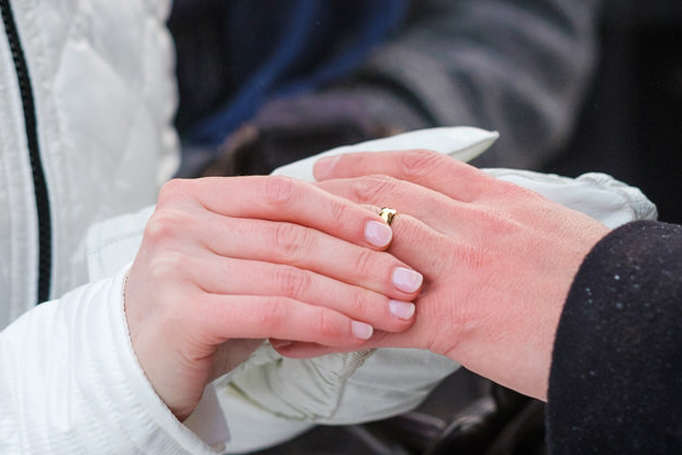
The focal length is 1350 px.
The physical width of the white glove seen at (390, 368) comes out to 10.1 cm.
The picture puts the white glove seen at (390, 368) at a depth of 50.4 cm.
